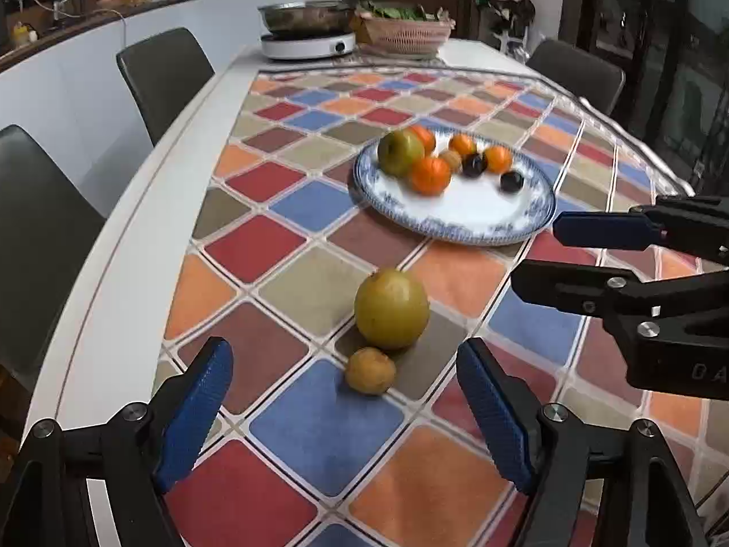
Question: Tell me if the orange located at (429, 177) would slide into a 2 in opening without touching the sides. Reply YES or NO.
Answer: YES.

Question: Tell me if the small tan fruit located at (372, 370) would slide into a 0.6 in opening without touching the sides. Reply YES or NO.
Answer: NO.

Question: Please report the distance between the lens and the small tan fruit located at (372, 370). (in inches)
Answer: 7.3 in.

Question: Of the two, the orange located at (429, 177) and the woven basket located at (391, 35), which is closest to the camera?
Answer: The orange.

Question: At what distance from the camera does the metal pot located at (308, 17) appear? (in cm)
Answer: 68.6 cm.

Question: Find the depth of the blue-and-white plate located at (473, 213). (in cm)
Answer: 31.4 cm.

